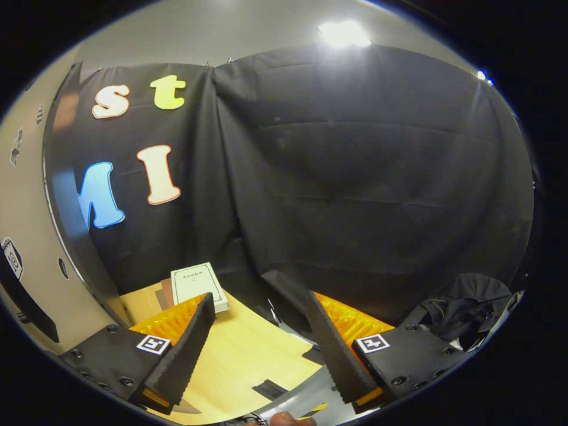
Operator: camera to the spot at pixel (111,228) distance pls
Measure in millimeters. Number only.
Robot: 500
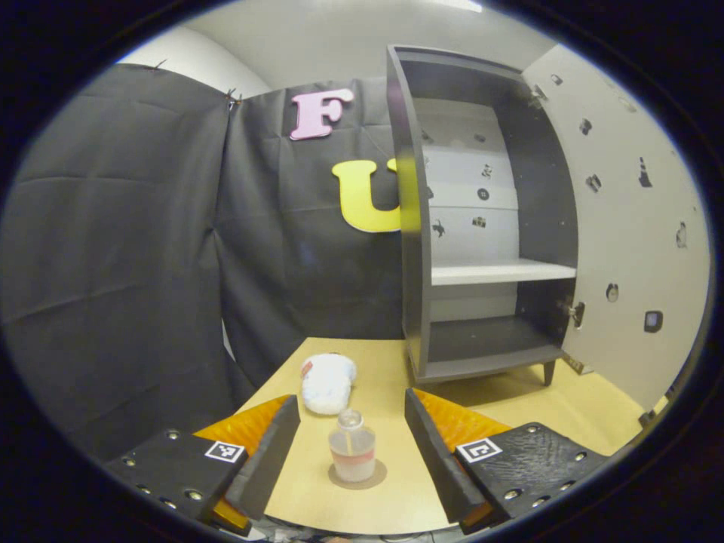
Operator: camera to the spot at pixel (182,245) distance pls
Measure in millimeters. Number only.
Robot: 668
